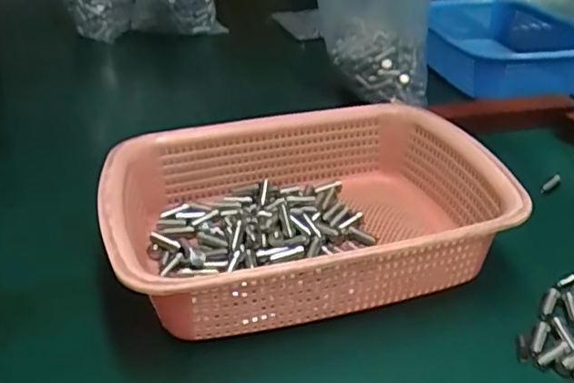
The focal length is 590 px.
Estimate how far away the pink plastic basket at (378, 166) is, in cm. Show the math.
Endpoints: (104, 248), (525, 188)
Real size: about 35.5 cm
Size in the image = sqrt((525 - 104)^2 + (248 - 188)^2) = 425 px
Distance from the camera = focal length * real size / size in the image = 590 * 35.5 / 425 = 49.3 cm
